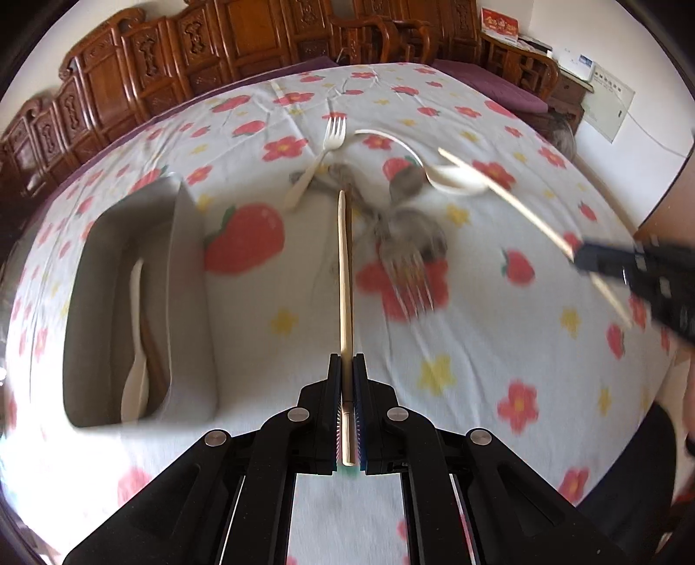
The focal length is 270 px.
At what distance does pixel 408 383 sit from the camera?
15.4cm

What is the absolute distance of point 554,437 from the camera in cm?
12.6

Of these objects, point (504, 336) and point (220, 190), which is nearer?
point (504, 336)

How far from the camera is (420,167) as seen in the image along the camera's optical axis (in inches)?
9.50

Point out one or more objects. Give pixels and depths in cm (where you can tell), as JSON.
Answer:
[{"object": "box", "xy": [191, 277], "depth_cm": 16.5}, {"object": "pale wooden chopstick", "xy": [345, 277]}, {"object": "white spoon", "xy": [135, 370], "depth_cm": 14.9}]

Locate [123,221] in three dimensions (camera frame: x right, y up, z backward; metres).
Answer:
(-0.227, 0.075, -0.193)

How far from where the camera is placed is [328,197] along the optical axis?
22.8 centimetres

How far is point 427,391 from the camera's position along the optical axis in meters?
0.151

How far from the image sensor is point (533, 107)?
2.121ft

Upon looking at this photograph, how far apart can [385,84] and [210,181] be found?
371 mm

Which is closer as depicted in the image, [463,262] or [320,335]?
[320,335]

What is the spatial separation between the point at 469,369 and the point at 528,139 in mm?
393

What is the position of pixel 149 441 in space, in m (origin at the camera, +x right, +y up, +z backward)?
(-0.145, -0.107, -0.134)

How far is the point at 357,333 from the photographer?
0.558 ft

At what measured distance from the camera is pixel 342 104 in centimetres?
32.9

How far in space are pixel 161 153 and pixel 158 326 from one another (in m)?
0.329

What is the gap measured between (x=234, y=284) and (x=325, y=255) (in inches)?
2.86

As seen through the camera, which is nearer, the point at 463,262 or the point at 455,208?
the point at 463,262
